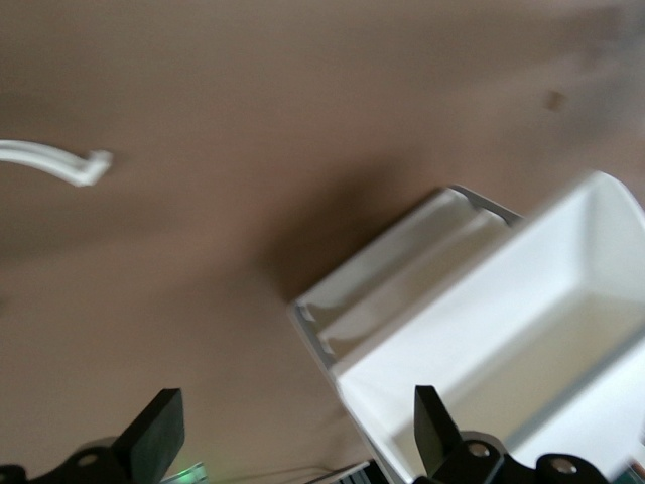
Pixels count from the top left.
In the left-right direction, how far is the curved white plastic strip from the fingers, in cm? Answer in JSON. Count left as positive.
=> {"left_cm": 18.5}
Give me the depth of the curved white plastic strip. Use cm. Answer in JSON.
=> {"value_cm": 31.0}
